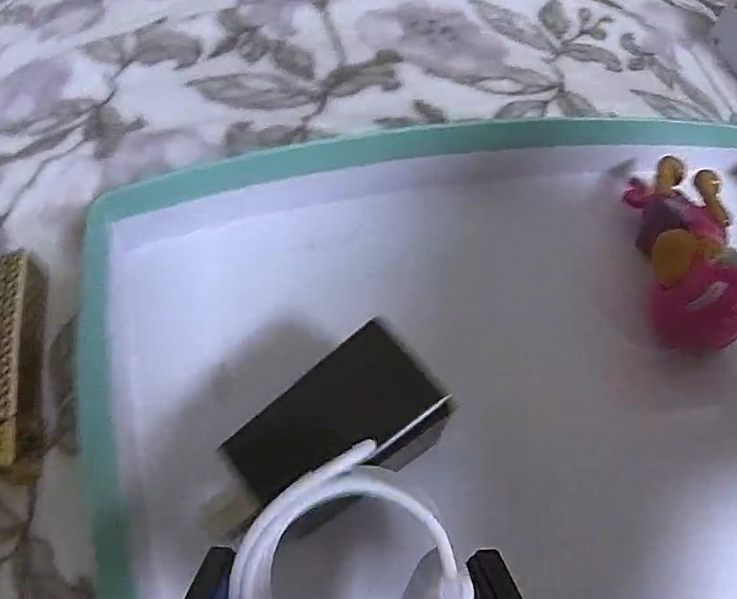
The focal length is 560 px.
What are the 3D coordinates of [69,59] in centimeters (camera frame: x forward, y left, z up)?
(24.1, 14.9, 13.2)

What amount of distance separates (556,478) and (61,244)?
0.657 ft

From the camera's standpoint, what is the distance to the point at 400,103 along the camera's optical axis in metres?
0.235

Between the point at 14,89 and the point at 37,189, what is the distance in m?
0.079

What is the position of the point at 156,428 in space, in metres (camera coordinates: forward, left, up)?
(0.163, 0.067, -0.039)

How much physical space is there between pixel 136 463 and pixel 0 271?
89 millimetres

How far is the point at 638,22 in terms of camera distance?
29.0cm

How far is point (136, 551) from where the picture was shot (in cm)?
13.9

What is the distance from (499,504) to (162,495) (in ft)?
0.337

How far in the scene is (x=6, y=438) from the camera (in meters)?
0.143

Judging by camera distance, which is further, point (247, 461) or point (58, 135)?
point (58, 135)

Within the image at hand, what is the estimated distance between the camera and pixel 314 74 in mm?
243

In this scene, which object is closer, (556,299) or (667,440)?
(667,440)

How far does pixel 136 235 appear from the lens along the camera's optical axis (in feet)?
0.619

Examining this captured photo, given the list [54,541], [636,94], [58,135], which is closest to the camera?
[54,541]

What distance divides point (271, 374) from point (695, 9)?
1.270 ft

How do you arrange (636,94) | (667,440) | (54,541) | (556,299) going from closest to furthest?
(54,541) → (667,440) → (556,299) → (636,94)

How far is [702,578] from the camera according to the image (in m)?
0.144

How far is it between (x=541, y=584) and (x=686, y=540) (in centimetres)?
5.5

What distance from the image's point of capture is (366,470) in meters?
0.113

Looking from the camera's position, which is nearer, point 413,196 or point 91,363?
point 91,363

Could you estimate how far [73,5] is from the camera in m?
0.287

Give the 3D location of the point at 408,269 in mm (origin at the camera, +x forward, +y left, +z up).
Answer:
(193, -14, 10)
